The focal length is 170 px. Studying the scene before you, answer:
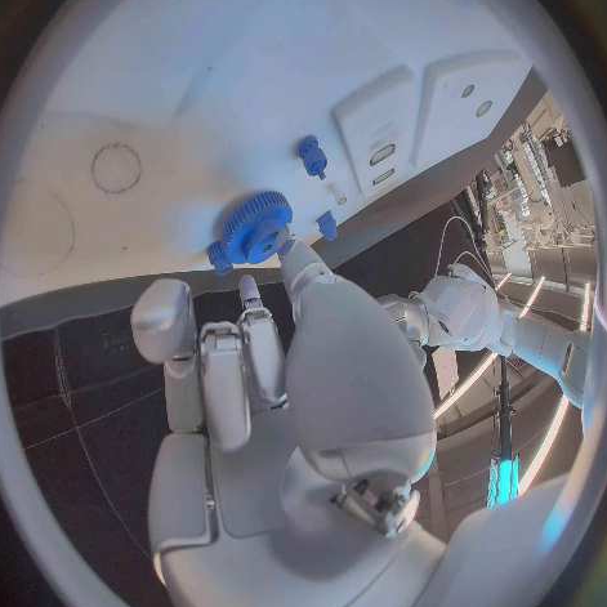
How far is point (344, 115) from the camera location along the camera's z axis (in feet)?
0.24

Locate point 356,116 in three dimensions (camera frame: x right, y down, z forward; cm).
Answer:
(3.1, -8.5, 7.5)

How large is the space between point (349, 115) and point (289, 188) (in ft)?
0.21

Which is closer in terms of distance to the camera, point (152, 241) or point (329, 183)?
point (152, 241)

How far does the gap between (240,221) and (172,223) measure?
48 millimetres

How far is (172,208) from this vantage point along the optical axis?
0.08 m

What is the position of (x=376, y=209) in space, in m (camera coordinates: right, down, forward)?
(0.125, -0.127, 0.263)

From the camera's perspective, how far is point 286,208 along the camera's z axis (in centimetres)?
12.7

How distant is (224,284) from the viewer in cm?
24.5

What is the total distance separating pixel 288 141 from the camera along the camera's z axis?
0.08m

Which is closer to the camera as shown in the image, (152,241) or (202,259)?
(152,241)

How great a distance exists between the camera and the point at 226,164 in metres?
0.08

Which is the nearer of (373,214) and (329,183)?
(329,183)

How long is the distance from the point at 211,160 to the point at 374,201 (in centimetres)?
22.6

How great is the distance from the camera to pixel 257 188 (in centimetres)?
10.8

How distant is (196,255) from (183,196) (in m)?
0.07

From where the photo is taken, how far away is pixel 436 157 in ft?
0.48
